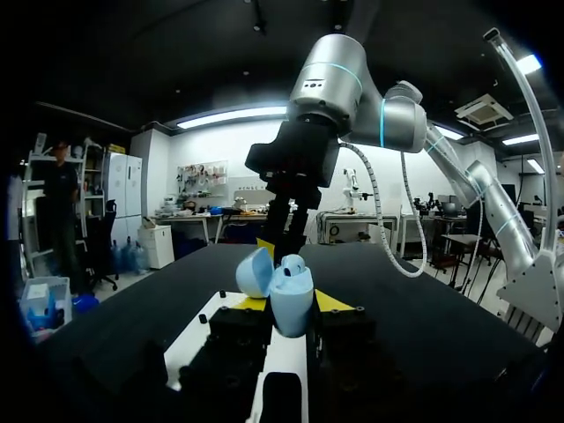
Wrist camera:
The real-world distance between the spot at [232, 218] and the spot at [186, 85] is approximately 2.74 meters.
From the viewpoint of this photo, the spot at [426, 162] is 2.99 meters away.
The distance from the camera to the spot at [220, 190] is 3.17 meters.
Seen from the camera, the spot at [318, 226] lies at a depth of 2.87 meters.
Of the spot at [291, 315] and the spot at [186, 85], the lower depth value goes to the spot at [291, 315].
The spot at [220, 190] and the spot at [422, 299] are 3.39 meters apart.
